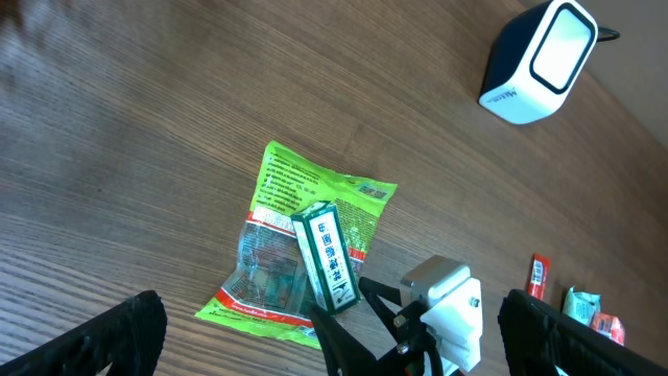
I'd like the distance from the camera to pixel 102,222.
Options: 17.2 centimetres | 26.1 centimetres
26.1 centimetres

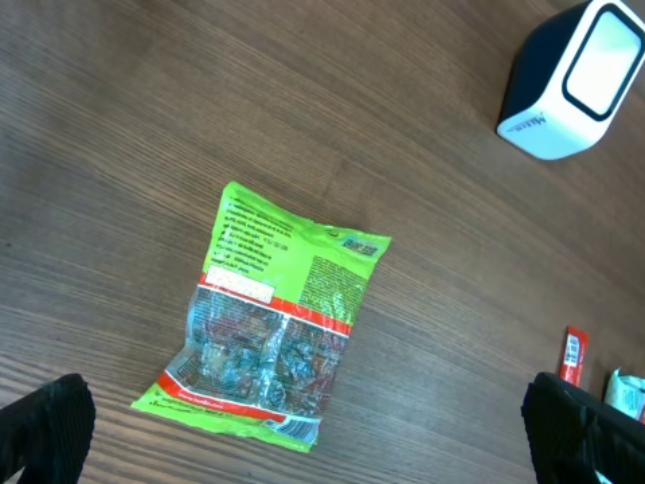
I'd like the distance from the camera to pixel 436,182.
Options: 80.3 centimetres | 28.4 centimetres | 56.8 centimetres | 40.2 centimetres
40.2 centimetres

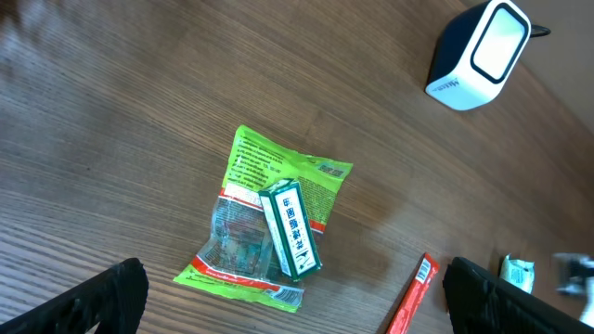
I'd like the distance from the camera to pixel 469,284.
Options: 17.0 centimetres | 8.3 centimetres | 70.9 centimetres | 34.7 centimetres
8.3 centimetres

